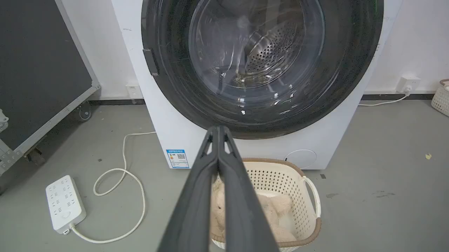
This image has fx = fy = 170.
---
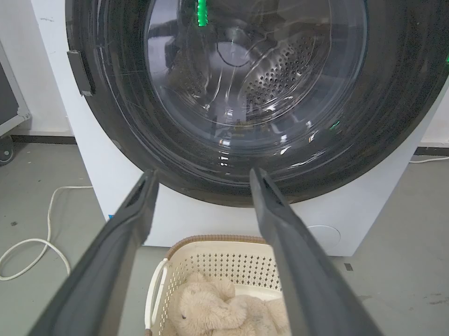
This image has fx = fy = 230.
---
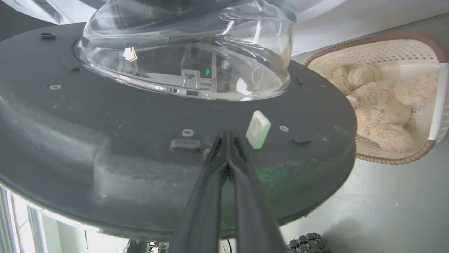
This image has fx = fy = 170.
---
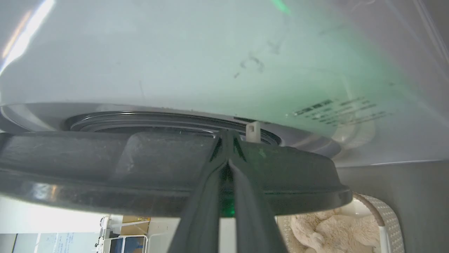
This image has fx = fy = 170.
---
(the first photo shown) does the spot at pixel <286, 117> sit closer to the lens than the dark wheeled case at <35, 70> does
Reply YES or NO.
YES.

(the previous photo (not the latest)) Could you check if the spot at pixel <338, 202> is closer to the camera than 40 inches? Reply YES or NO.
YES.

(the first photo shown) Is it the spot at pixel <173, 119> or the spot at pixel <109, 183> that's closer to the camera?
The spot at pixel <173, 119>.

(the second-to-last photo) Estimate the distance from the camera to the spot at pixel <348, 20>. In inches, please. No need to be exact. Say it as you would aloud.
Fourteen inches.

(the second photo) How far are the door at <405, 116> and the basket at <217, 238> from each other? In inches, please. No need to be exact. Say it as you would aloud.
Fifteen inches.

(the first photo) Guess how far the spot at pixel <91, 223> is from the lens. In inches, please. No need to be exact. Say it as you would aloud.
Twenty-three inches.

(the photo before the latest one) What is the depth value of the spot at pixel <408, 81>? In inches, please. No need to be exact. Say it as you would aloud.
Thirteen inches.

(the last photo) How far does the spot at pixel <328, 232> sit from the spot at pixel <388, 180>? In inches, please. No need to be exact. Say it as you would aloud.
Eight inches.

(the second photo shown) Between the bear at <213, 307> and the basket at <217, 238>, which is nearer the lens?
The bear.

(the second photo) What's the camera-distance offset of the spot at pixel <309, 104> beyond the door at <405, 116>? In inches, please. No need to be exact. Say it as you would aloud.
Three inches.

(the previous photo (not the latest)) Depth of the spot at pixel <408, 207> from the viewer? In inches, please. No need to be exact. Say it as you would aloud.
Fifteen inches.

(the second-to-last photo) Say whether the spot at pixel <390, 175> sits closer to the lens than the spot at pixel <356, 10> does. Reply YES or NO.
NO.

